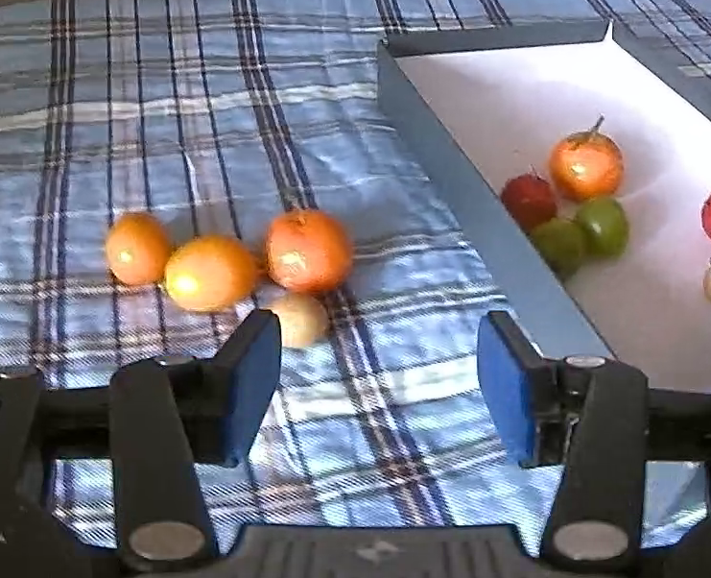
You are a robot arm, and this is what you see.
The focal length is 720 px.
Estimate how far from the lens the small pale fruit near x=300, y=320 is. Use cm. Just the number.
28.3
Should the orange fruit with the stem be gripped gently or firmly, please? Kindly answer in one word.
Gently
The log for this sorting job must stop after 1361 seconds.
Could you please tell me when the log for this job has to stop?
After 1361 seconds
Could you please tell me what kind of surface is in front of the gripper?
A blue plaid cloth
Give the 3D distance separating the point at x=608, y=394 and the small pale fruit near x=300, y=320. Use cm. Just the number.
19.6
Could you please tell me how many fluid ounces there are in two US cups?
There are 16 US fluid ounces in two US cups.
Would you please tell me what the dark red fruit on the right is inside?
The dark red fruit is inside the shallow box with a white interior.
